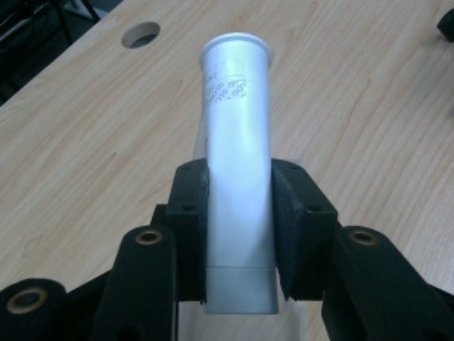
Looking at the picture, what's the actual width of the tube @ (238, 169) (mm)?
approx. 20 mm
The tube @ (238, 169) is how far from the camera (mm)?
approx. 99 mm
